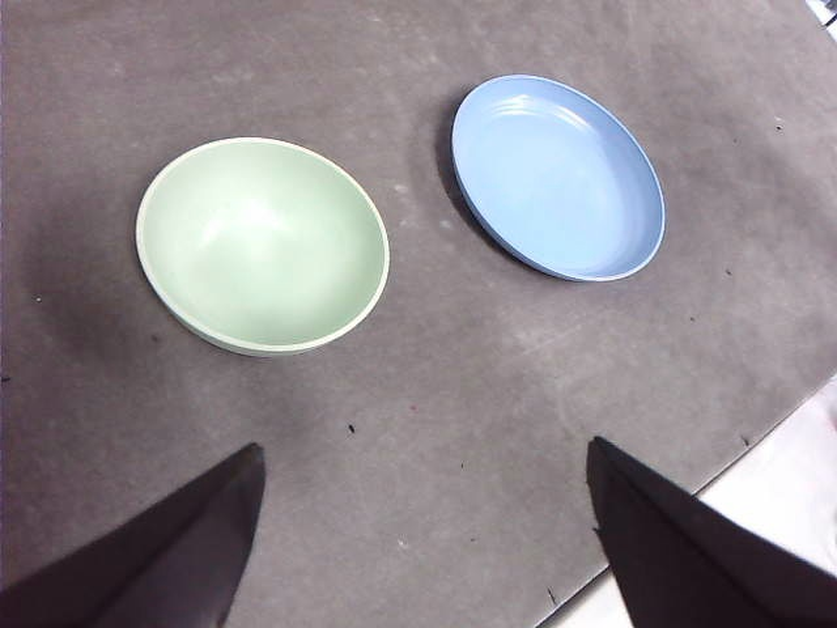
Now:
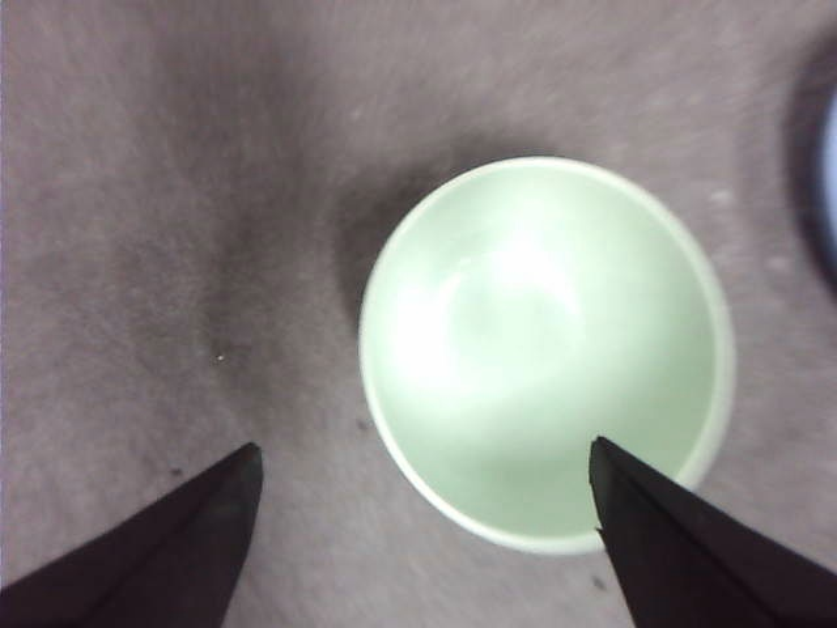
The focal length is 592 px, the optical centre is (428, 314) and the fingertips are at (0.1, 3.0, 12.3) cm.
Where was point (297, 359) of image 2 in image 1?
[99, 297]
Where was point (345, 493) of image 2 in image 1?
[146, 384]
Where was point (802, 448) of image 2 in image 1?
[479, 330]
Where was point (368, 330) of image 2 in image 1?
[145, 253]
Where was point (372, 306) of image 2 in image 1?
[143, 238]
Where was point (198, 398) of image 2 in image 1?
[20, 327]
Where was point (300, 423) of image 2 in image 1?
[104, 340]
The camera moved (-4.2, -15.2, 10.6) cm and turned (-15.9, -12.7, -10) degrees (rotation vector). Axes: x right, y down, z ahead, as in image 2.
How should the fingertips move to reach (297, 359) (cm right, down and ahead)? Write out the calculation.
Match in image 1: (99, 297)
Lens distortion: small
Corrected for the turn = (99, 297) rotated by (15.9, 12.7, 10) degrees = (262, 91)
Shift in y = 91 - 359 = -268 px
Pixels from centre = 91 - 314 = -223 px
Depth = (focal length · move down - pixels from centre · move ahead) / shift = (592 · (-15.2) - (-223) · 10.6) / (-268) = (-8998.4 - (-2363.8)) / (-268) = -6634.6 / (-268) = 24.8 cm
Right of the camera = (x - centre x) · depth / focal length = (297 - 428) · 24.8 / 592 = -5.5 cm
Down from the camera = (y - centre y) · depth / focal length = (359 - 314) · 24.8 / 592 = 1.9 cm
From the fingertips = (right, down, depth) - fingertips = (-5.5, 1.9, 24.8) - (0.1, 3.0, 12.3) = (-5.6, -1.1, 12.5) cm
Between the fingers? no
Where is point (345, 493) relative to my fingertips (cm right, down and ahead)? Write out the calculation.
Match in image 1: (146, 384)
Lens distortion: small
Corrected for the turn = (146, 384) rotated by (15.9, 12.7, 10) degrees = (298, 183)
Shift in y = 183 - 493 = -310 px
Pixels from centre = 183 - 314 = -131 px
Depth = (focal length · move down - pixels from centre · move ahead) / shift = (592 · (-15.2) - (-131) · 10.6) / (-310) = (-8998.4 - (-1388.6)) / (-310) = -7609.8 / (-310) = 24.5 cm
Right of the camera = (x - centre x) · depth / focal length = (345 - 428) · 24.5 / 592 = -3.4 cm
Down from the camera = (y - centre y) · depth / focal length = (493 - 314) · 24.5 / 592 = 7.4 cm
From the fingertips = (right, down, depth) - fingertips = (-3.4, 7.4, 24.5) - (0.1, 3.0, 12.3) = (-3.5, 4.4, 12.2) cm
Between the fingers? no
